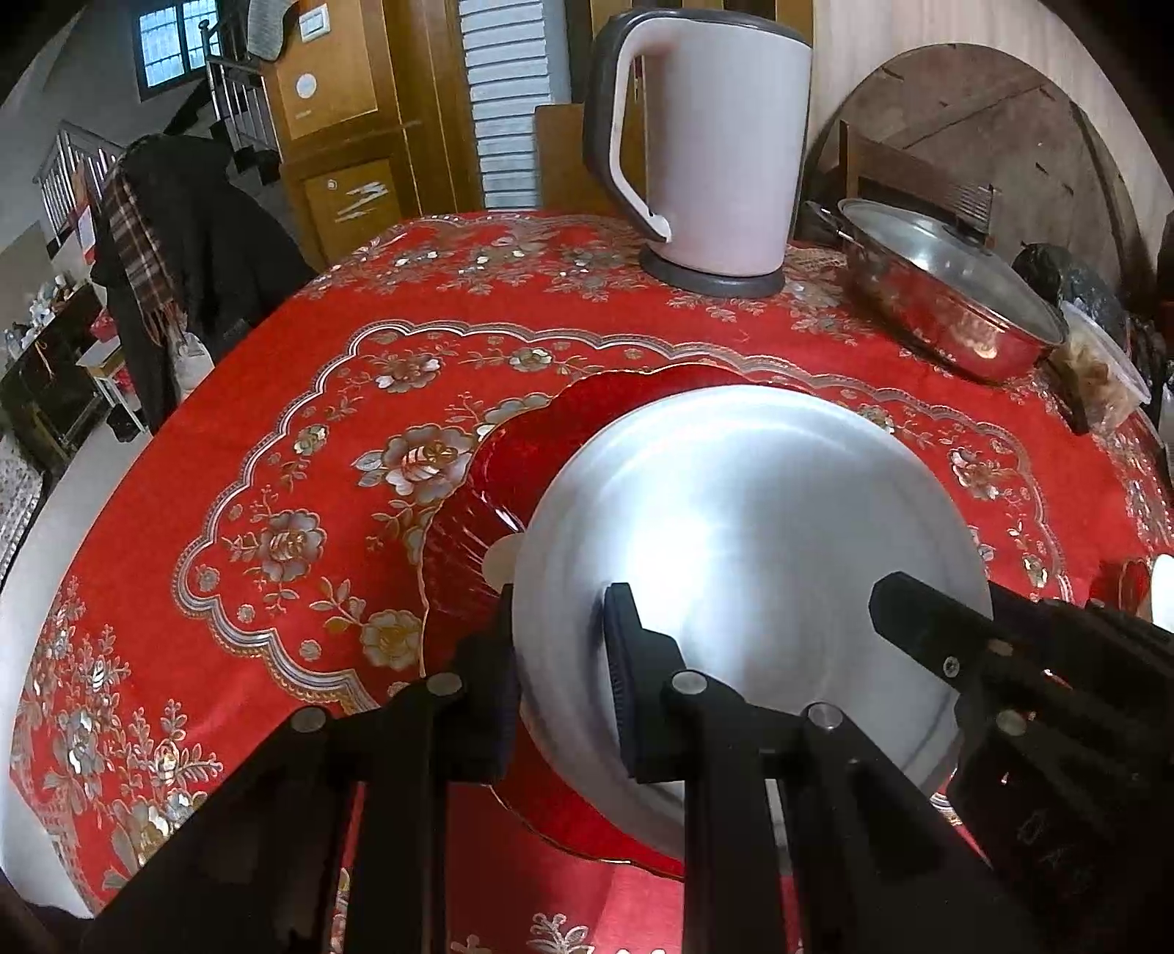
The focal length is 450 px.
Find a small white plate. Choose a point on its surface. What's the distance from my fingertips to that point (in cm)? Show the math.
Where the fingertips would meet: at (563, 598), depth ≈ 13.1 cm
Small white plate: at (501, 562), depth ≈ 14.6 cm
Forward = object depth - fingertip depth = 14.6 - 13.1 = 1.5 cm
Right of the fingertips ≈ -2.0 cm
Down from the fingertips ≈ -0.8 cm
Distance = √(forward² + right² + down²) = √(1.5² + (-2.0)² + (-0.8)²) = 2.6 cm
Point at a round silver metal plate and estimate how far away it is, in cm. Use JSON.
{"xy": [749, 558], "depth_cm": 13.6}
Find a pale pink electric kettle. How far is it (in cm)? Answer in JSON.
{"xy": [712, 147], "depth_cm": 25.3}
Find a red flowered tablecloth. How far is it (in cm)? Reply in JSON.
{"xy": [294, 456], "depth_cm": 25.2}
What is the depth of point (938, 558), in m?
0.100
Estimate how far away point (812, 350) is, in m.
0.290
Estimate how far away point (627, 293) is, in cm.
34.5
